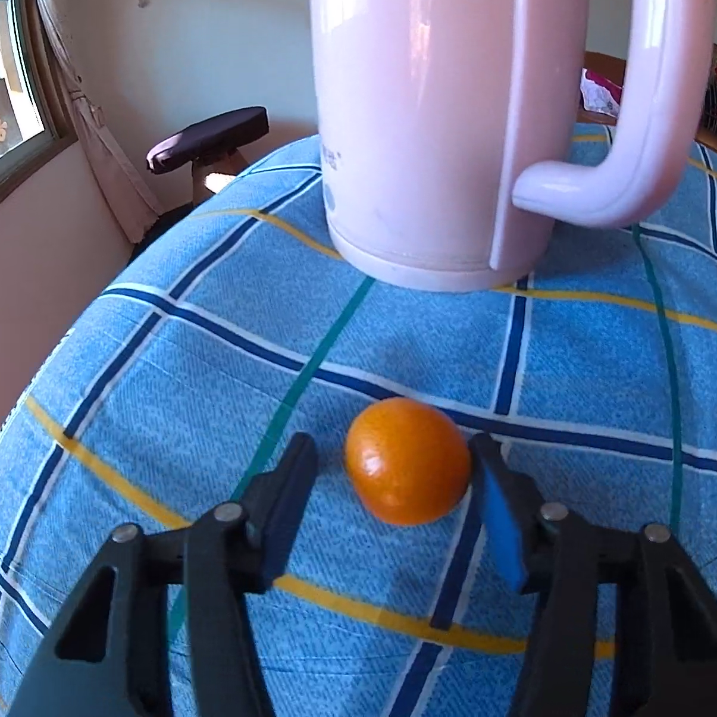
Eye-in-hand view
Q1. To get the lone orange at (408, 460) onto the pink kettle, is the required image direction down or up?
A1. up

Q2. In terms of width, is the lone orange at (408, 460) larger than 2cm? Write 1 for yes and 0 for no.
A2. 1

